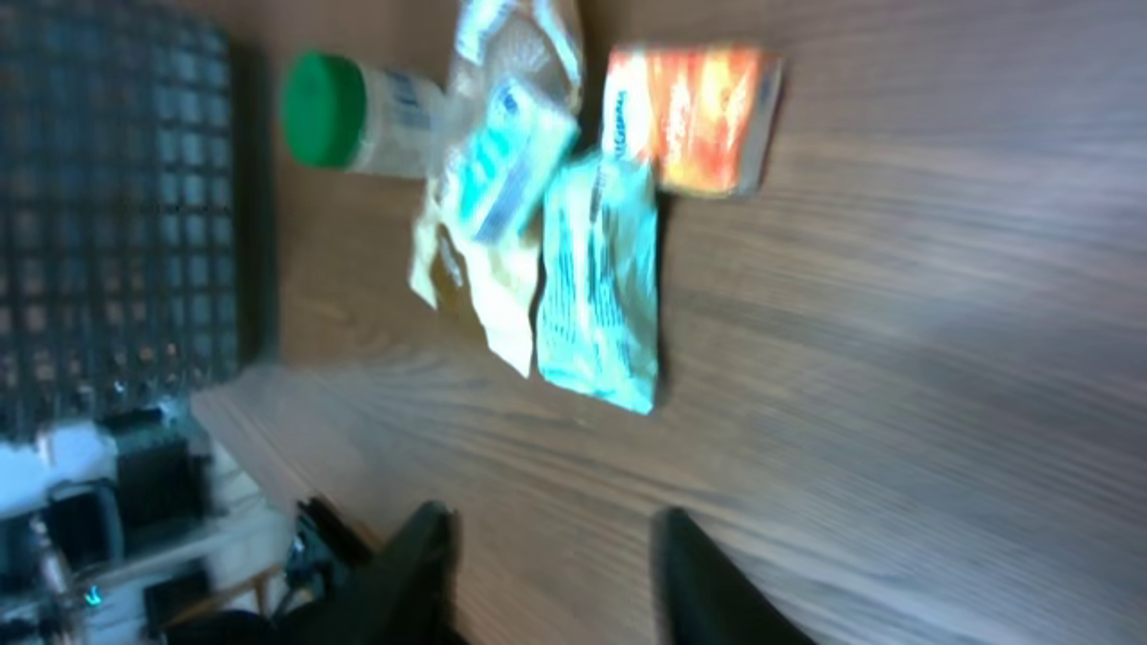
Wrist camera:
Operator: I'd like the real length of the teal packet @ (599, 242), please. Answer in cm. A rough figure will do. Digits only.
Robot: 12
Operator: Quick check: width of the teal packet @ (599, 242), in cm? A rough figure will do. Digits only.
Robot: 5
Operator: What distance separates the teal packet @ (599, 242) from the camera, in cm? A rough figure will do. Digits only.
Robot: 26
